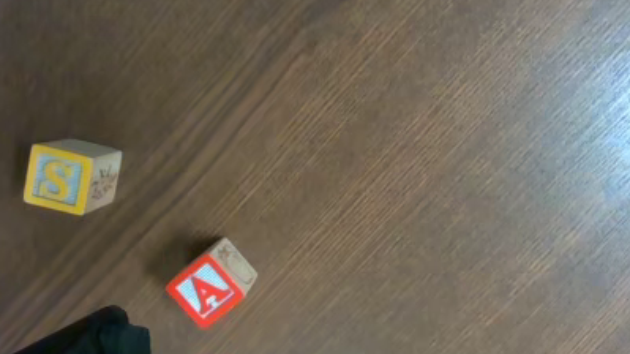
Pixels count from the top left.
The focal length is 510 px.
Q: How wide does the hand have to open to take the red-lettered cube at (209, 288) in m? Round it. Tell me briefly.
A: Maybe 0.04 meters.
Q: Could you estimate how far the red-lettered cube at (209, 288) is from the camera in m? Round it. Tell me briefly.
A: 0.26 meters, roughly.
